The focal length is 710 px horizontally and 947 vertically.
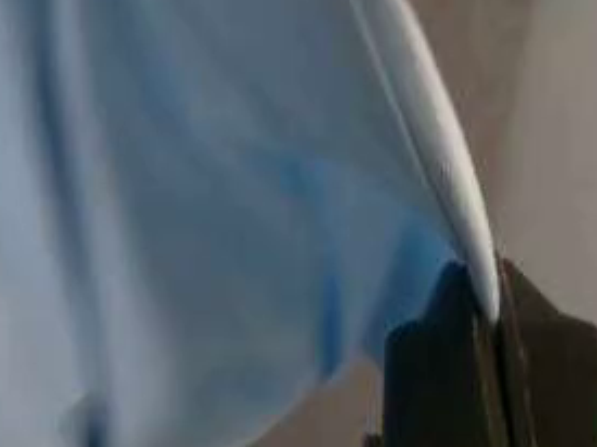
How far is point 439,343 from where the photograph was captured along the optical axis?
112 mm

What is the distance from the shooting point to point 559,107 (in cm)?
49.5

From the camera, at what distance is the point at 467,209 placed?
12.0 cm

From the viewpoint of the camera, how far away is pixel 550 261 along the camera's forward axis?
1.461 ft

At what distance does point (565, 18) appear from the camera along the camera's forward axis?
52.9 cm

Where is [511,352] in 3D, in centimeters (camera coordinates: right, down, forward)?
(3.4, 1.5, 10.8)

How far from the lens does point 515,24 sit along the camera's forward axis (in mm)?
471

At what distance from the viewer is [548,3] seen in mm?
544

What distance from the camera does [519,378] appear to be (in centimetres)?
10.3

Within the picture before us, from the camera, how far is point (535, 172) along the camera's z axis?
0.480 meters
